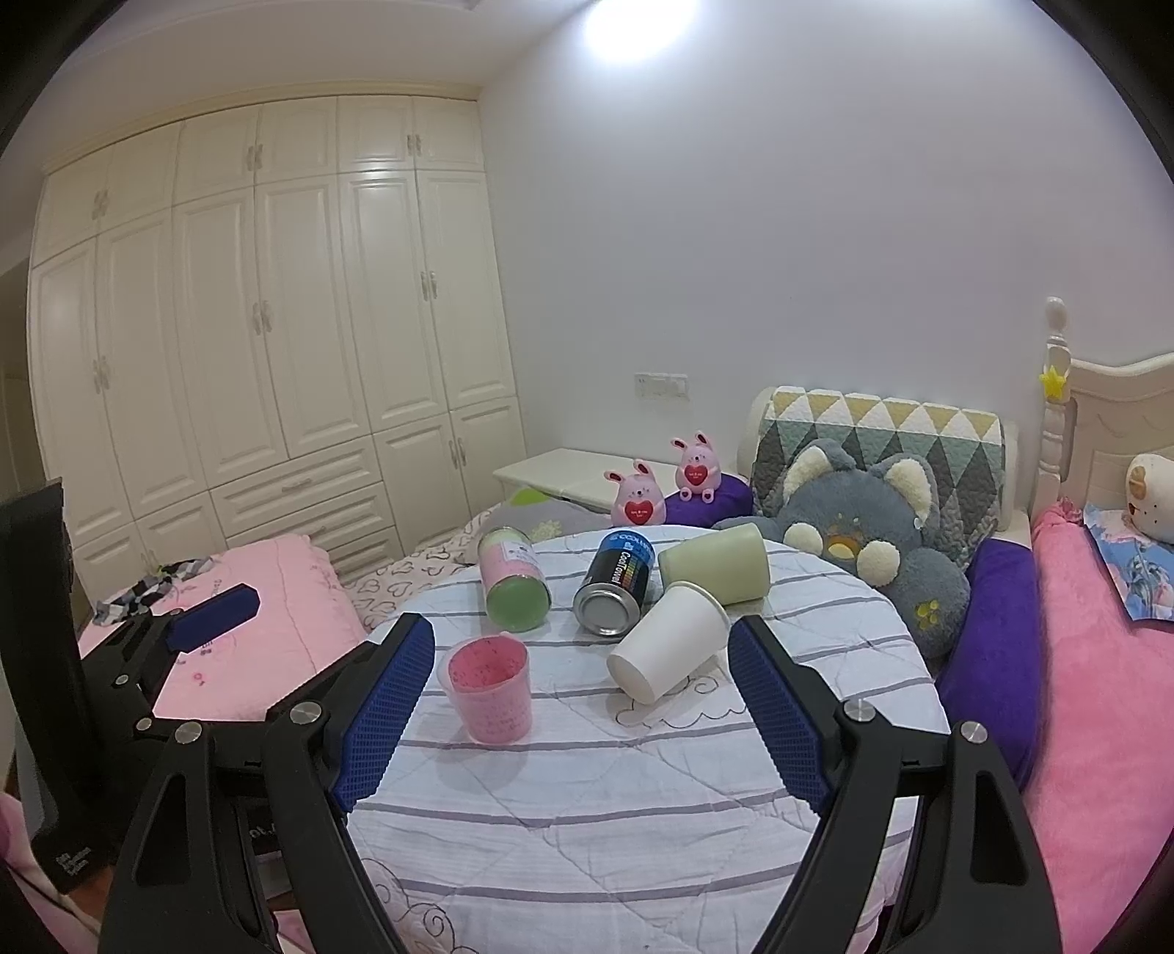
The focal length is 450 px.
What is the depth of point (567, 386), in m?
2.018
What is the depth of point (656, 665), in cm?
32.2
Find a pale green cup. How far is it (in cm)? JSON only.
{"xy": [714, 563], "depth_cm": 42.5}
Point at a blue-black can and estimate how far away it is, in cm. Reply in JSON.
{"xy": [615, 583], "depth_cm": 41.5}
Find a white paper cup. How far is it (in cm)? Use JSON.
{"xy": [670, 650], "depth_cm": 33.1}
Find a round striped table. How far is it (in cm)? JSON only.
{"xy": [610, 814], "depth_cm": 24.3}
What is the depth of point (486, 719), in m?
0.302
